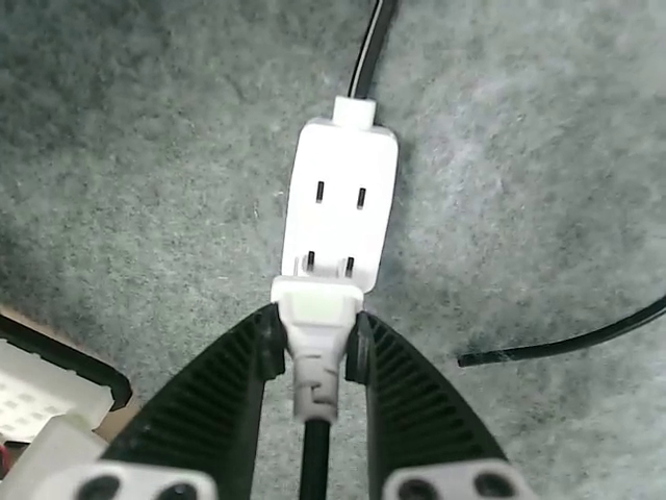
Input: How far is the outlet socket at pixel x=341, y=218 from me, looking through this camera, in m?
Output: Depth: 0.136 metres.
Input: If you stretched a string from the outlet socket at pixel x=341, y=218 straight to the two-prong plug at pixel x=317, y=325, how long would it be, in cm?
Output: My estimate is 3.2 centimetres.
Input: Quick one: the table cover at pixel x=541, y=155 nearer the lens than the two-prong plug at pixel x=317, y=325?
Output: No
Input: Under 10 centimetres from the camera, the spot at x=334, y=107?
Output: No
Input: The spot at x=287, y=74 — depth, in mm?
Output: The camera is 137 millimetres from the spot at x=287, y=74.
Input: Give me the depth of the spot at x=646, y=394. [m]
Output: Somewhere near 0.187 metres.
